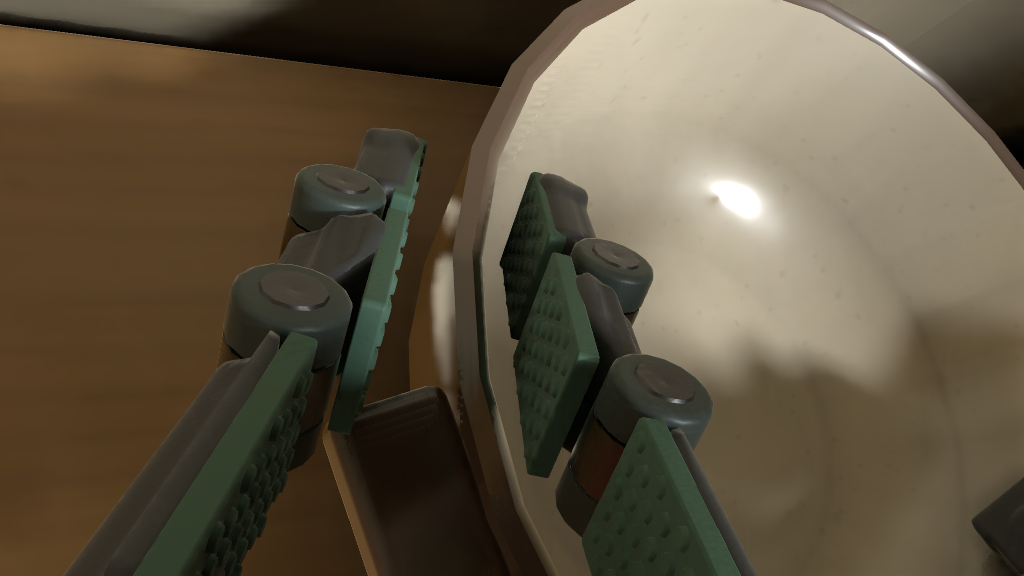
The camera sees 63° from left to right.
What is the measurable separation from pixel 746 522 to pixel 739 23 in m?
0.143

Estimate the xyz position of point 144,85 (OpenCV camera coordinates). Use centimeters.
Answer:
(-9.4, -5.2, 21.4)

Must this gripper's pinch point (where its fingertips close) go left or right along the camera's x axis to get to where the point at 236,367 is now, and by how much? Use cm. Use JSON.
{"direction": "left", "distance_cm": 2.4}

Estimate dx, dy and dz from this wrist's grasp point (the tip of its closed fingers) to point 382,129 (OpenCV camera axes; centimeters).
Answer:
(-1.8, -2.4, 0.6)

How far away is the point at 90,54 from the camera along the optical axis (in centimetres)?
21.0

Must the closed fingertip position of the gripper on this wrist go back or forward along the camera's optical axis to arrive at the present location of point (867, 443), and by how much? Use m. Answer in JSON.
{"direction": "forward", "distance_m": 0.100}

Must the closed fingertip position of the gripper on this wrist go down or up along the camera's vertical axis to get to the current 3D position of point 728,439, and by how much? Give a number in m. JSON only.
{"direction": "down", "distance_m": 0.055}

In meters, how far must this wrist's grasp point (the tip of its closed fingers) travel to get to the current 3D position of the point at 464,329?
0.030

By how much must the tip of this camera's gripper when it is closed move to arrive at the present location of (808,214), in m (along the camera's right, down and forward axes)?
(0.109, -0.016, 0.109)

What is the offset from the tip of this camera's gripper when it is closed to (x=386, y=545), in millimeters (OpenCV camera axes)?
(-10, 50, -38)

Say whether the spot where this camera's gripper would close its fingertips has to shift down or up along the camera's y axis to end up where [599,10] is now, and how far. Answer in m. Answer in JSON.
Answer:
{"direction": "up", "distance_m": 0.054}

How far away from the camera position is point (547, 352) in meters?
0.134

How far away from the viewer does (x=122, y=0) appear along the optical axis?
0.737 feet

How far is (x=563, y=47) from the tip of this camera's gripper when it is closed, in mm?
49

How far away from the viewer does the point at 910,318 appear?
279mm

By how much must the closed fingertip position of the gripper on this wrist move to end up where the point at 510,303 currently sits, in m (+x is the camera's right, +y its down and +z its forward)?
(0.009, 0.012, 0.001)

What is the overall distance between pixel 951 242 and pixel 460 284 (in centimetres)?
19.0

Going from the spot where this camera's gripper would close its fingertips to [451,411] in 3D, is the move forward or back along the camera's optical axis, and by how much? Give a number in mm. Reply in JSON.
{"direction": "back", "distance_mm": 24}

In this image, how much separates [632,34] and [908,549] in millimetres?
174

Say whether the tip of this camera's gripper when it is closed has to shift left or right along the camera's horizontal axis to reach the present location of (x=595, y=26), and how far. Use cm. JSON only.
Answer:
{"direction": "right", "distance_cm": 2.9}
